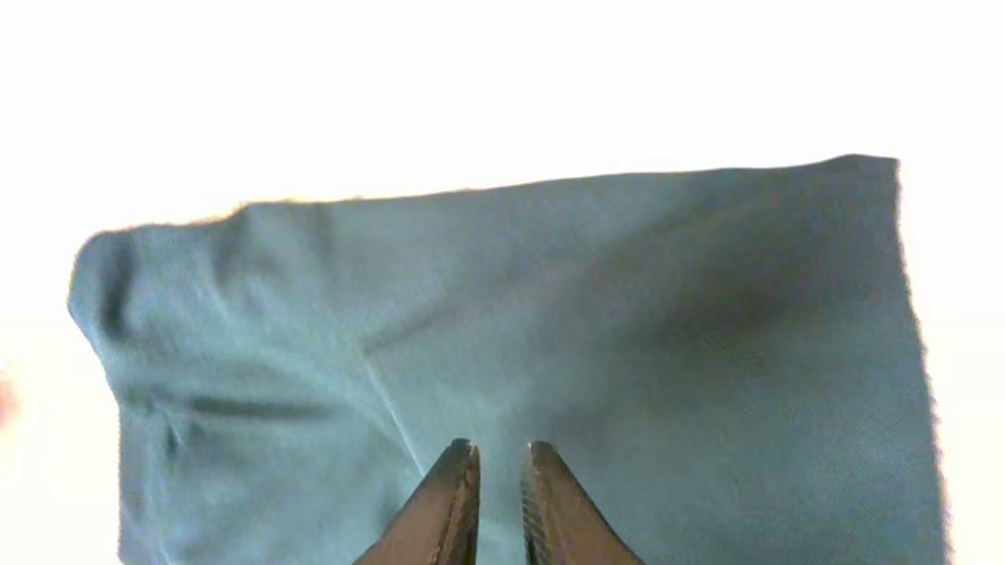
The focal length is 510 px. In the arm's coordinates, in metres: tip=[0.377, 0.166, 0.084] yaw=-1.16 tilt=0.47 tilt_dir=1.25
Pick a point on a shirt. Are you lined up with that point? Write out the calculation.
Shirt: pixel (628, 283)
Where the gripper would land: (582, 360)
Error right in the image ≈ 0.014 m
Error up in the image ≈ 0.024 m
Image right, in the arm's axes = (cos(yaw), sin(yaw)) = (cos(-1.16), sin(-1.16)) = (0.399, -0.917)
Image up, in the arm's axes = (-sin(yaw), cos(yaw)) = (0.917, 0.399)
Move = error right * image right + error up * image up = 0.014 * (0.399, -0.917) + 0.024 * (0.917, 0.399) = (0.028, -0.003) m
New position = tip + move = (0.377, 0.166) + (0.028, -0.003) = (0.405, 0.163) m
Length of the move = sqrt(0.028^2 + (-0.003)^2) = 0.028 m
Lined up (within 0.02 m)? 0.028 >= 0.02, so no
